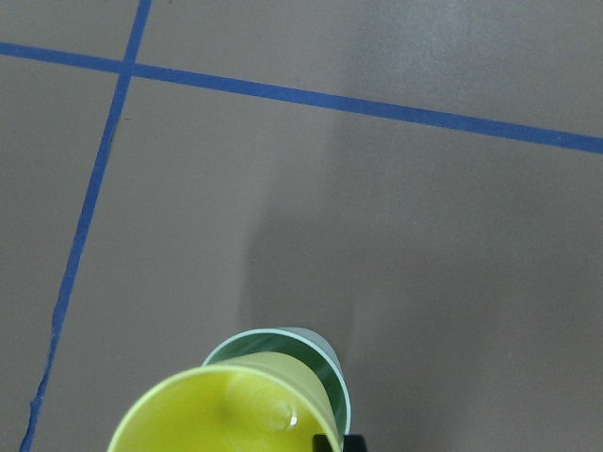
Operator: Where along the depth axis is point [301, 91], counting from the camera? Report lengths in centimetres. Roughly is fine. Spell it out.
Robot: Thirty-one centimetres.
Operator: Estimate the distance that separates point [558, 212] and point [293, 139]. Report lengths in centimetres. Roughly is fine. Spell it out.
Robot: Eighteen centimetres.
Operator: Estimate how far from the lens point [212, 117] is. Report lengths in centimetres. Roughly is fine. Spell it out.
Robot: Thirty-two centimetres.
Operator: the depth at point [293, 139]? Report lengths in centimetres. Roughly is fine. Spell it out.
Robot: Thirty-one centimetres.
Operator: Camera distance of point [558, 212]? Report lengths in centimetres. Roughly is fine. Spell it out.
Robot: Twenty-eight centimetres.
Operator: Using depth, how far is point [370, 91] from point [120, 194]? Report lengths in centimetres. Roughly is fine. Spell it out.
Robot: Twenty centimetres.
Operator: Need depth of point [236, 181] from the camera. Report lengths in centimetres. Roughly is fine. Spell it out.
Robot: Thirty-one centimetres.
